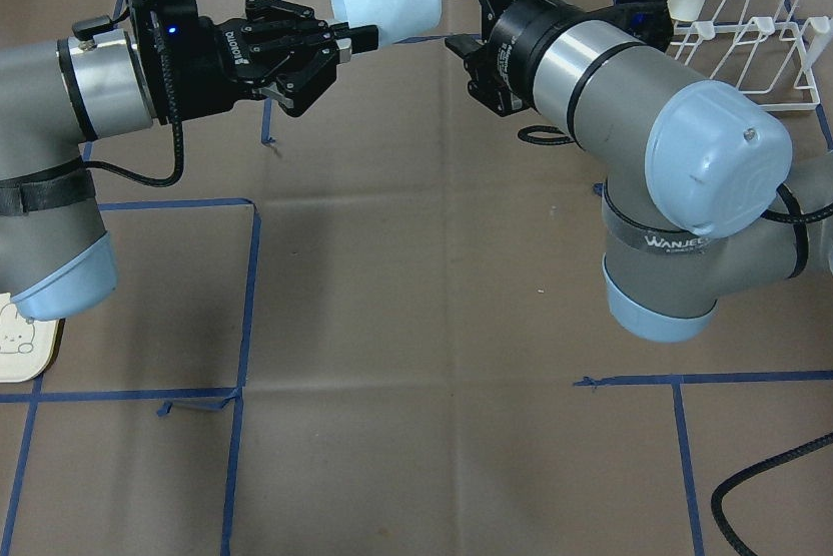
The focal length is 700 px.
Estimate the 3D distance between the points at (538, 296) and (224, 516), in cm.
41.9
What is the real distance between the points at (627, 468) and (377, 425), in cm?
27.1
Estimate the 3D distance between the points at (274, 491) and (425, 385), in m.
0.195
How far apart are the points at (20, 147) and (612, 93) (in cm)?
39.1
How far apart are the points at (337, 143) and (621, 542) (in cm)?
57.1
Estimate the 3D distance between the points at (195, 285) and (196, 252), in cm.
4.1
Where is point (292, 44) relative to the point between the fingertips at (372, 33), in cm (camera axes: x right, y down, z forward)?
-5.8, 1.9, -4.4
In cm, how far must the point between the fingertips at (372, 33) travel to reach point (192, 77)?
15.5
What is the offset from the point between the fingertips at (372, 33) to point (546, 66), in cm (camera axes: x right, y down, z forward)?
12.3, 5.4, -13.6
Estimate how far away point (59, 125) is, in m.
0.484
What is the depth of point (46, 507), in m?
0.759
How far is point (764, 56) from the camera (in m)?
0.935
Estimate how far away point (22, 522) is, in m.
0.750
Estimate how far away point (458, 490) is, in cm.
73.9
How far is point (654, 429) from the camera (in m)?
0.752
